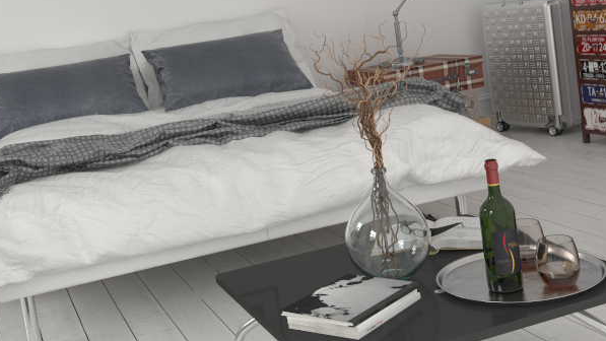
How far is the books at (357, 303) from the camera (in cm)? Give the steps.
Opposite edges: (282, 314), (416, 283)
Physical span ≈ 31.6 cm
Span in the image = sqrt((416 - 282)^2 + (314 - 283)^2) = 138 px
Focal length ≈ 900 px
Distance = focal length * physical span / span in the image = 900 * 31.6 / 138 = 206.1 cm
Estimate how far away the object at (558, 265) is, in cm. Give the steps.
Opposite edges: (557, 234), (557, 289)
Physical span ≈ 12.5 cm
Span in the image = 289 - 234 = 55 px
Distance = focal length * physical span / span in the image = 900 * 12.5 / 55 = 204.5 cm
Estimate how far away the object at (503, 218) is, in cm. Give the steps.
Opposite edges: (491, 159), (506, 294)
Physical span ≈ 31.2 cm
Span in the image = sqrt((506 - 491)^2 + (294 - 159)^2) = 136 px
Distance = focal length * physical span / span in the image = 900 * 31.2 / 136 = 206.5 cm
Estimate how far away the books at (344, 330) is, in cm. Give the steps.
Opposite edges: (287, 323), (420, 297)
Physical span ≈ 31.2 cm
Span in the image = sqrt((420 - 287)^2 + (323 - 297)^2) = 136 px
Distance = focal length * physical span / span in the image = 900 * 31.2 / 136 = 206.5 cm
